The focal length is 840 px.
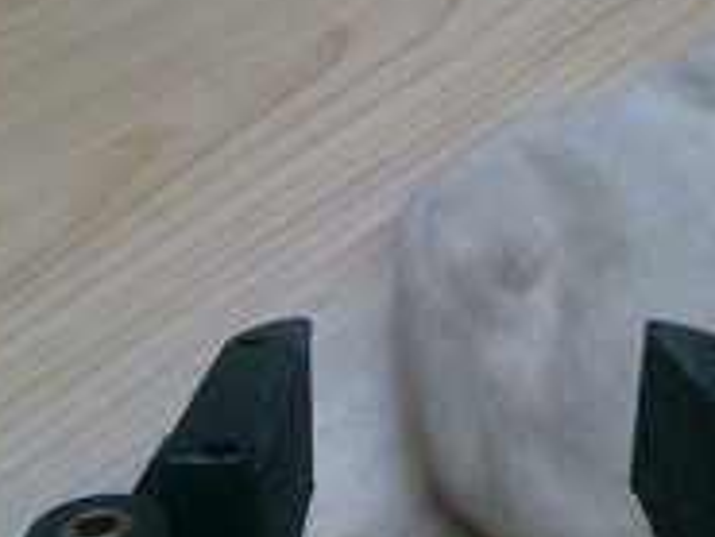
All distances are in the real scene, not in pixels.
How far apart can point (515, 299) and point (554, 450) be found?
28 millimetres

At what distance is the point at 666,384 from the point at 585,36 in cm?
11.9

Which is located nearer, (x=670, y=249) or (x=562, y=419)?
(x=562, y=419)

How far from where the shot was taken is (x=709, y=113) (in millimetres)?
174

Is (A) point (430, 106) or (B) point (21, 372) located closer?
(B) point (21, 372)

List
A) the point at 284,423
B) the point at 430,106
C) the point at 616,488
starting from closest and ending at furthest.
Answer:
1. the point at 284,423
2. the point at 616,488
3. the point at 430,106

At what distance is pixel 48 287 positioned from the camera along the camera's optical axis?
0.15 metres

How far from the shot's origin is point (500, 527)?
12.5 cm

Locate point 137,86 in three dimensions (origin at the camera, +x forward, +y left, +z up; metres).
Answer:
(0.180, 0.046, 0.037)

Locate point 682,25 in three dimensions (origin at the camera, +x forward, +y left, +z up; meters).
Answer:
(0.190, -0.073, 0.054)

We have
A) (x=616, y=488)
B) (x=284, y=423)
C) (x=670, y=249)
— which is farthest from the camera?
(x=670, y=249)

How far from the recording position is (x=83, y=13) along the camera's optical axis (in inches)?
7.62

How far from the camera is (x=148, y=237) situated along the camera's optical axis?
158 mm

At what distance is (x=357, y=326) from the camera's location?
14.6 cm

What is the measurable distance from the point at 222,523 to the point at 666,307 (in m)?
0.10

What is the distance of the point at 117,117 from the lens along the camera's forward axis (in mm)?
175

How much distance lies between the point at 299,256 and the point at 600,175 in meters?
0.06

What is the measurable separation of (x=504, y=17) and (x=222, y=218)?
81mm

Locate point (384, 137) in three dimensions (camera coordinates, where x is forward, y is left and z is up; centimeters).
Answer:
(17.1, -0.6, 2.6)

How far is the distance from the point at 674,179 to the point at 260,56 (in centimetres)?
9.0

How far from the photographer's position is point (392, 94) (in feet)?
0.58

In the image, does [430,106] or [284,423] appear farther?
[430,106]

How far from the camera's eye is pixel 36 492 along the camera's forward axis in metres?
0.13
